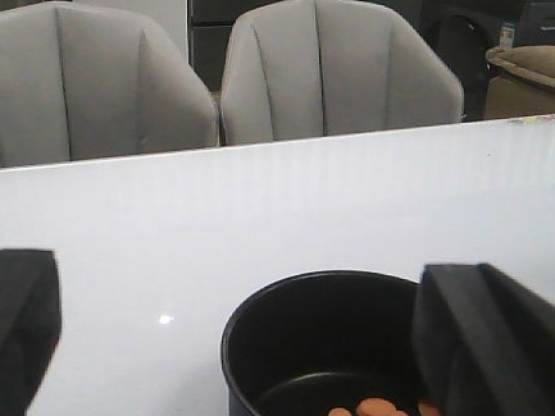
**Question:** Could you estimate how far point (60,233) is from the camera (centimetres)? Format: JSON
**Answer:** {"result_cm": 67.8}

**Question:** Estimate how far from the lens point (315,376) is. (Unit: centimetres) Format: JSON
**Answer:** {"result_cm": 48.3}

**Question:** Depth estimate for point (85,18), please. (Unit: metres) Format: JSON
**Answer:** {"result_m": 1.106}

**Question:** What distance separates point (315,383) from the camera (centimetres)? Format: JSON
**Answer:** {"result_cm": 47.9}

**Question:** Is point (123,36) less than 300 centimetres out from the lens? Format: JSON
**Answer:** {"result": true}

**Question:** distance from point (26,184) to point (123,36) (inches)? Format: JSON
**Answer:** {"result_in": 17.0}

